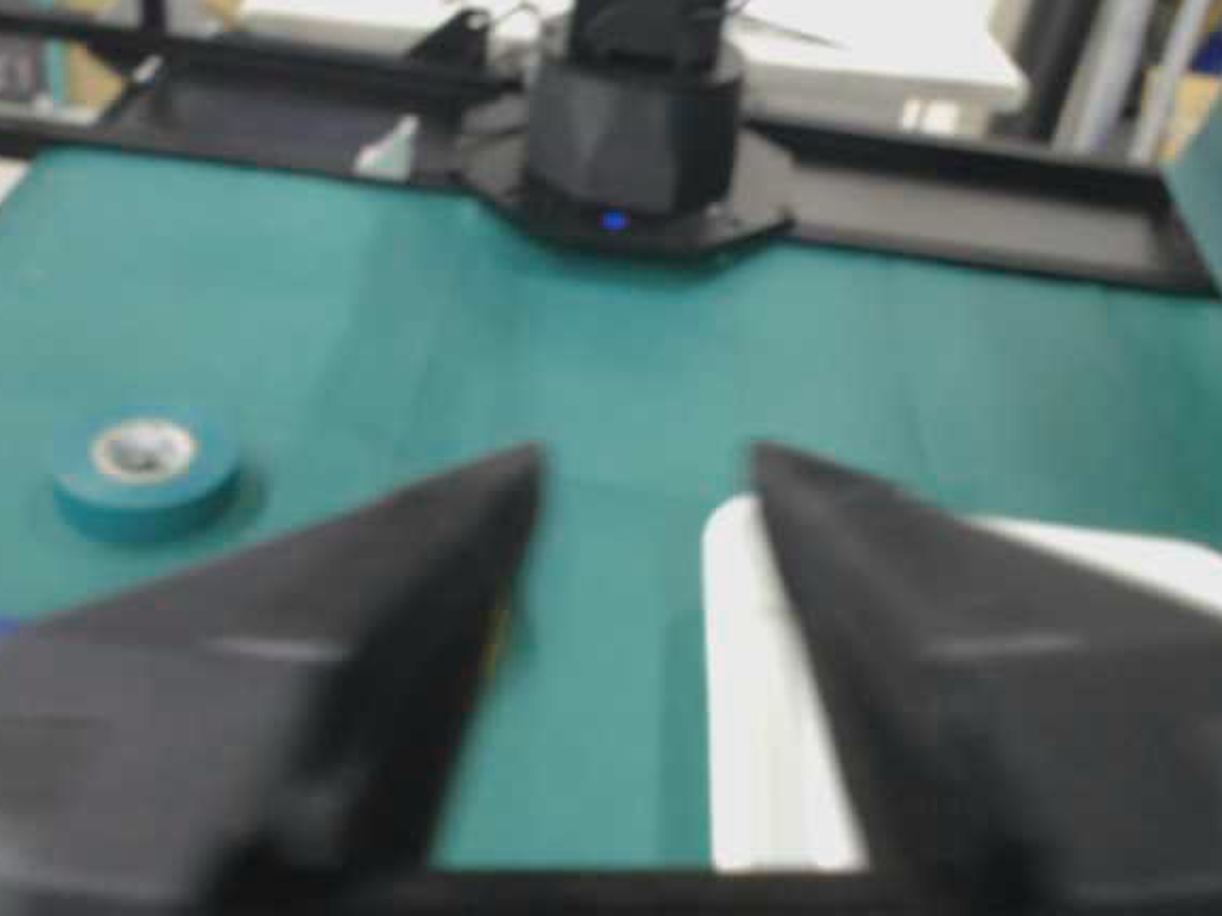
How wide should I open the fingers to get around the blue tape near column 105, row 506?
Options: 4.4 centimetres | 10.0 centimetres | 6.6 centimetres

6.6 centimetres

How far into the scene is the blue tape near column 105, row 506, counting from the camera?
Options: 30.3 centimetres | 17.9 centimetres | 51.2 centimetres

51.2 centimetres

